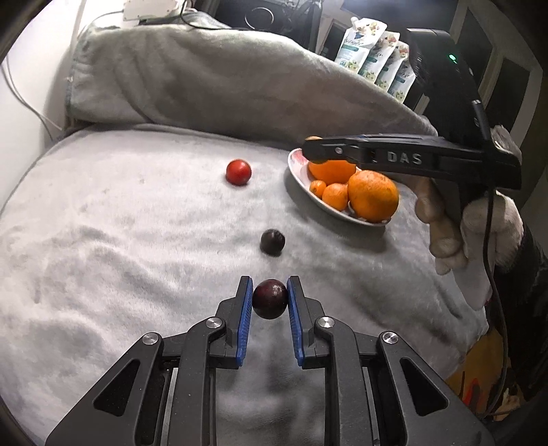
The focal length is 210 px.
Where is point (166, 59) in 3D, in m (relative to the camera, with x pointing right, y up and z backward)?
(-0.160, 0.259, -0.217)

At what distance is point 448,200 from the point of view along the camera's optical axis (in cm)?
11.8

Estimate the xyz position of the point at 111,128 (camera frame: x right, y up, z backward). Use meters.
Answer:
(-0.285, 0.178, -0.266)

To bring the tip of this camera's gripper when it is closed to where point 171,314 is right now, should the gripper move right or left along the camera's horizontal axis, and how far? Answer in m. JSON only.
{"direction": "left", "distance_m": 0.070}

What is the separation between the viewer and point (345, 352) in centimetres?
6.1

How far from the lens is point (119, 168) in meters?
0.211

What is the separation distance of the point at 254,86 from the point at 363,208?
24.8 centimetres

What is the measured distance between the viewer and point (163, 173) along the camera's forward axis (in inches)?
9.14

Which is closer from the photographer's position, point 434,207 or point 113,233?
point 434,207

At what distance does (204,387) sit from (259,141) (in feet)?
1.251

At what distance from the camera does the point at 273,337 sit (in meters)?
0.140

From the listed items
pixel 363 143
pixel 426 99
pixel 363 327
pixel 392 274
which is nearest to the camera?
pixel 363 143

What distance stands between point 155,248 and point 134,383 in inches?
5.39

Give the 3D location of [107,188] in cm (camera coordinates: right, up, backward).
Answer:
(-18.5, 4.4, -18.5)

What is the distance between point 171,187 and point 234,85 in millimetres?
194

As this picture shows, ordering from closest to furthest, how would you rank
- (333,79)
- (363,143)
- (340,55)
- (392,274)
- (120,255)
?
(363,143)
(120,255)
(392,274)
(333,79)
(340,55)

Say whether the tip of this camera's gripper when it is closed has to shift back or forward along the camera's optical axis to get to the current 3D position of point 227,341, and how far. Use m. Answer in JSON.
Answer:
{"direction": "back", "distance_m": 0.058}

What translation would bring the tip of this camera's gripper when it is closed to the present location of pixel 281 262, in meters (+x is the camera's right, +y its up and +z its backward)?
(0.010, 0.002, -0.064)

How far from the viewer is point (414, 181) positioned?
512mm

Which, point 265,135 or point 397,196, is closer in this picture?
point 397,196

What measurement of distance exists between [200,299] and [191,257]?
0.040 metres

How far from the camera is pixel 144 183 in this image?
21.1 centimetres

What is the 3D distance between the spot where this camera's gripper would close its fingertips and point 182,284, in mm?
70

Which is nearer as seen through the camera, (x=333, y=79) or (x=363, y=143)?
(x=363, y=143)

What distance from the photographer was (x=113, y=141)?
0.803 ft

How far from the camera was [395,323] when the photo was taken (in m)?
0.175

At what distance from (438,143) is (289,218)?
181 mm
